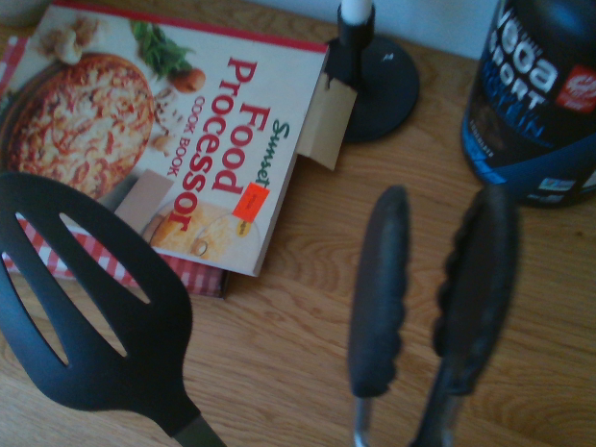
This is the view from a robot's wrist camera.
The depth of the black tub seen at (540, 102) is 13.4 inches.
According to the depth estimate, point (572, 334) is 17.0 inches from the camera.
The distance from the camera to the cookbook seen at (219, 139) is 18.7 inches.
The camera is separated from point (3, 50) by 22.4 inches.
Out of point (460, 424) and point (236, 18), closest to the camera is point (460, 424).
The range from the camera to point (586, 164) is 14.9 inches.
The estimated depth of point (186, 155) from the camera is 18.7 inches.
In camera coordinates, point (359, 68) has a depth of 18.9 inches.
